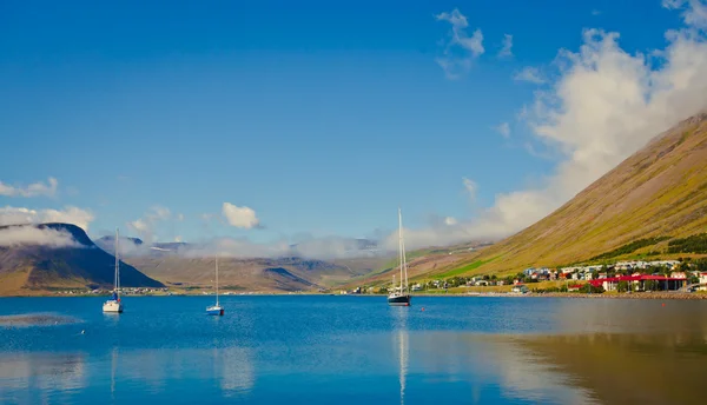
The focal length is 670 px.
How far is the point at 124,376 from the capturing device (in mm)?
58344

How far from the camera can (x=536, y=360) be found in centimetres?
6269

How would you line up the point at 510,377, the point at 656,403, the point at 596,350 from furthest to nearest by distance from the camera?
1. the point at 596,350
2. the point at 510,377
3. the point at 656,403

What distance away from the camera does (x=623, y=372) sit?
54312mm

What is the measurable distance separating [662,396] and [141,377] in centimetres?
4084

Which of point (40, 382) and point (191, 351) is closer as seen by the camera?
point (40, 382)

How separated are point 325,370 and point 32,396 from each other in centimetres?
2394

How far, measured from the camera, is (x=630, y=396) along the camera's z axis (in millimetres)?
44500

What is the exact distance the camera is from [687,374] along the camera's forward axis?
52.3m

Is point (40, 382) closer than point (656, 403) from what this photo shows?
No

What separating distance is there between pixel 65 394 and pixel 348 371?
23160mm

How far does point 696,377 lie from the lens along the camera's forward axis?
51062 mm

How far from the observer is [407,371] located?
58562mm

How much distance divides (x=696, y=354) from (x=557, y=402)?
2800 cm

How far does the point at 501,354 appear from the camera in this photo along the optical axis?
224ft

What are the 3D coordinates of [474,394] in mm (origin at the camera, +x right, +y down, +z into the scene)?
(8478, 13524, 46906)

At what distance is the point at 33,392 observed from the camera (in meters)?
49.4

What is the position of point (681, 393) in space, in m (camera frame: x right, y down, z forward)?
(22.13, 12.91, 45.06)

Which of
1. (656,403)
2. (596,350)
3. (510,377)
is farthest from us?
(596,350)

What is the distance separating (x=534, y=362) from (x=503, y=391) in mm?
15500

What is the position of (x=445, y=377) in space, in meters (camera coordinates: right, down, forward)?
(7.54, 14.26, 54.47)

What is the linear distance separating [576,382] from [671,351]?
22.3m

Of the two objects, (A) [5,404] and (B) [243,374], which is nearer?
(A) [5,404]
